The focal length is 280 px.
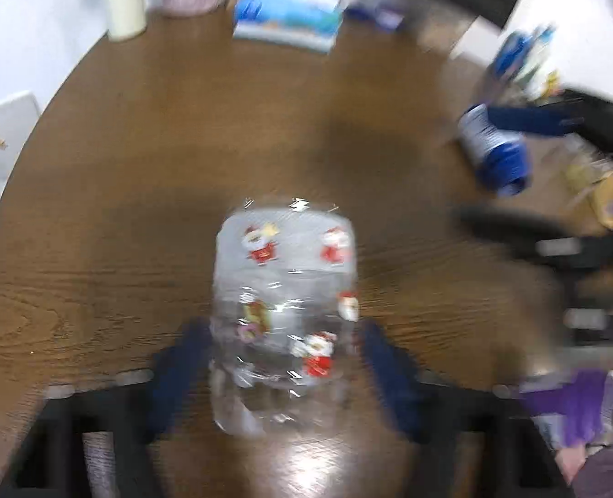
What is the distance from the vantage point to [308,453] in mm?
128

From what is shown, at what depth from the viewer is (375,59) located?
0.34m

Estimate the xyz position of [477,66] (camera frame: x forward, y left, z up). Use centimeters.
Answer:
(50.8, -45.0, 45.9)

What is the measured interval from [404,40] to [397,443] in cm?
62.5

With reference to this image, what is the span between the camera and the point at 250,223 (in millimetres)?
111

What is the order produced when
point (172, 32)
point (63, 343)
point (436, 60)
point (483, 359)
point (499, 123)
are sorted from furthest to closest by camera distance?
point (436, 60) → point (172, 32) → point (499, 123) → point (483, 359) → point (63, 343)

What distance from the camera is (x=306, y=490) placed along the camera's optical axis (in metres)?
0.12

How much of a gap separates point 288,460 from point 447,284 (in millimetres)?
163

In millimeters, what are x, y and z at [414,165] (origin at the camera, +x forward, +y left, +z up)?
(242, -102, 77)

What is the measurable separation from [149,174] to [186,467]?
19.4 cm

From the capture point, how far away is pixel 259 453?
12.3cm

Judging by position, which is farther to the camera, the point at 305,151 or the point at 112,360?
the point at 305,151

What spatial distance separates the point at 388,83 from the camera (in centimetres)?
30.7

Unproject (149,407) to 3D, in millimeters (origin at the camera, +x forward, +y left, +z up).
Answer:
(60, 42, -44)

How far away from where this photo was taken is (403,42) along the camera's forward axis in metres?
0.41

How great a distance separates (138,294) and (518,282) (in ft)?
1.03

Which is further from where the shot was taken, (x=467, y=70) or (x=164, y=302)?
(x=467, y=70)

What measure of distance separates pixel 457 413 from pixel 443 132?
31.6 cm

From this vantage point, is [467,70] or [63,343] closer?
[63,343]

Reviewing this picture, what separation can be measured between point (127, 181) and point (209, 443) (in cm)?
18.2

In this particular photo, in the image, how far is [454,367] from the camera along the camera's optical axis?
0.17m

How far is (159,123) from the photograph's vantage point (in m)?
0.20

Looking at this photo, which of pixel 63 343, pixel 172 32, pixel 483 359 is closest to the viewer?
pixel 63 343
